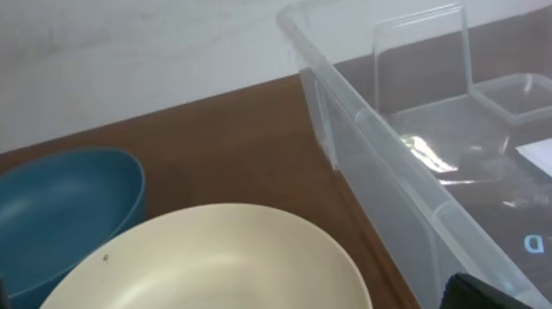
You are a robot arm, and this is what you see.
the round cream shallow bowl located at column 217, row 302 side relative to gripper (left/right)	left
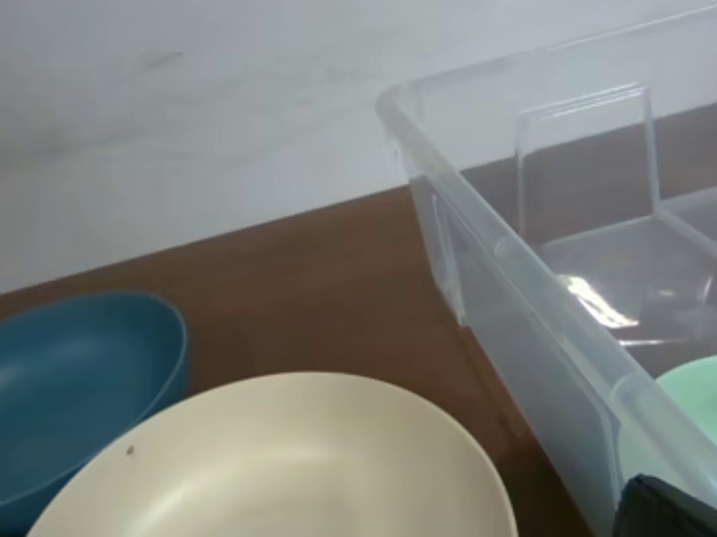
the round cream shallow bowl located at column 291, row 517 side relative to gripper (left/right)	left
